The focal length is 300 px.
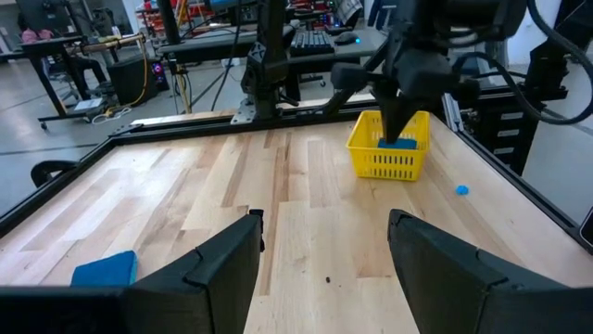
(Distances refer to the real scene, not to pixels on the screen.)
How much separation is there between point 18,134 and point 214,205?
15.481ft

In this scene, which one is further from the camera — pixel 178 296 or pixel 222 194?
pixel 222 194

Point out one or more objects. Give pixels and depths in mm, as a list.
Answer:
- yellow basket (389, 160): 429 mm
- small blue scrap (461, 190): 398 mm

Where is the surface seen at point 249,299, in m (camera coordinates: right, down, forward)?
(-0.015, 0.039, 0.090)

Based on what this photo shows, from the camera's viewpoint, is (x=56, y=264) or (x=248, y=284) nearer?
(x=248, y=284)

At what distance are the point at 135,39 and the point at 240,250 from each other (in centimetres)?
535.4

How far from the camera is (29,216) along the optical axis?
1.547 ft

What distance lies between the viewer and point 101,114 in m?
3.96

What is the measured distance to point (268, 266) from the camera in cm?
32.8

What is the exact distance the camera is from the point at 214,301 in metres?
0.06

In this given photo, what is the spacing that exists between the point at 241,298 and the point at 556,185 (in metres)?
2.21

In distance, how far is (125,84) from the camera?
4.17 metres

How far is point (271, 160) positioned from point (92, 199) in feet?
1.00

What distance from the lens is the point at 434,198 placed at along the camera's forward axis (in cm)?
39.6

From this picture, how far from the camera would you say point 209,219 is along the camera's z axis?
1.360 ft

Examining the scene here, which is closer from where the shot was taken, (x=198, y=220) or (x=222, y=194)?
(x=198, y=220)

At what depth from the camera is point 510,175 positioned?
1.373 ft

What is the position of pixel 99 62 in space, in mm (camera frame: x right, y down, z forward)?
(-2999, -1612, 4463)
